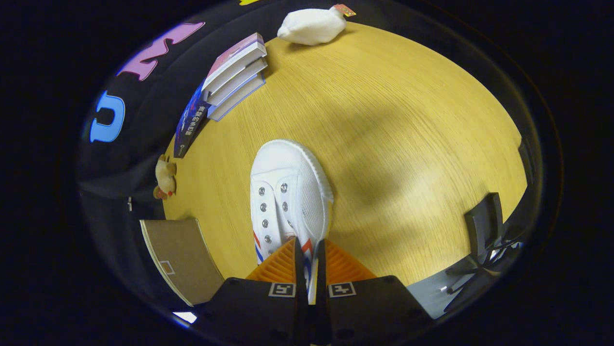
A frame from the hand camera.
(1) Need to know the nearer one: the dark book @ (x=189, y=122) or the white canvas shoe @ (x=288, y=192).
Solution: the white canvas shoe
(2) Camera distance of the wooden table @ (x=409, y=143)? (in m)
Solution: approximately 0.15 m
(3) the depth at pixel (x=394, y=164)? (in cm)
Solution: approximately 15 cm
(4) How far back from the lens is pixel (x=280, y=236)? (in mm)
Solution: approximately 138 mm
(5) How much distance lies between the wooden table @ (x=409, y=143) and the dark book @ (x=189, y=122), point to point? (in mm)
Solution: approximately 492 mm
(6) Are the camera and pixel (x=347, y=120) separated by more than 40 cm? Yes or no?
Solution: no
